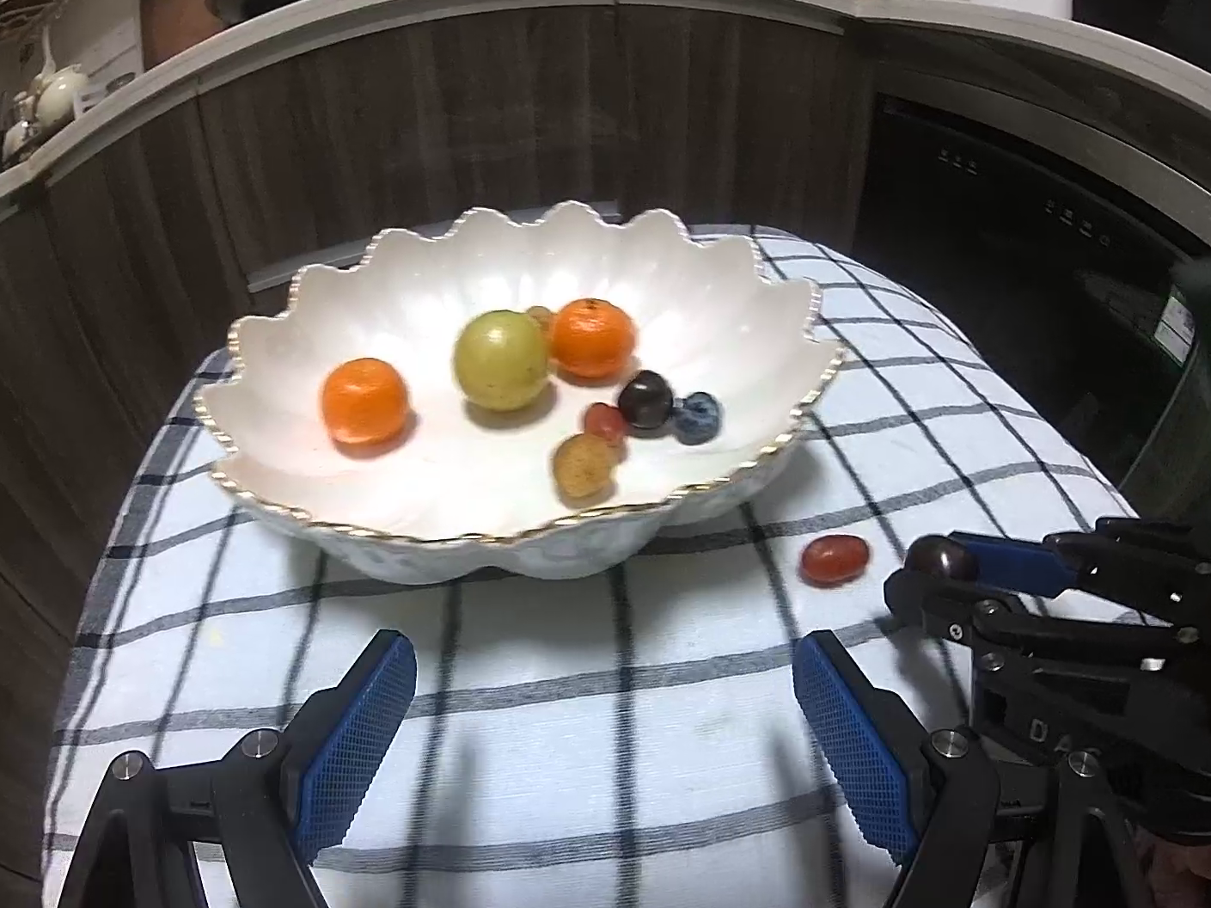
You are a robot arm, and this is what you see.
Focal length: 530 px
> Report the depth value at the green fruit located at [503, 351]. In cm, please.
22.1 centimetres
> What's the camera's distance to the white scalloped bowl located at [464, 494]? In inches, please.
8.4 inches
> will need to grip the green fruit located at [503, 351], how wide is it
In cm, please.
4.3 centimetres
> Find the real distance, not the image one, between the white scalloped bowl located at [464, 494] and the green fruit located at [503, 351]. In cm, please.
6.4 centimetres
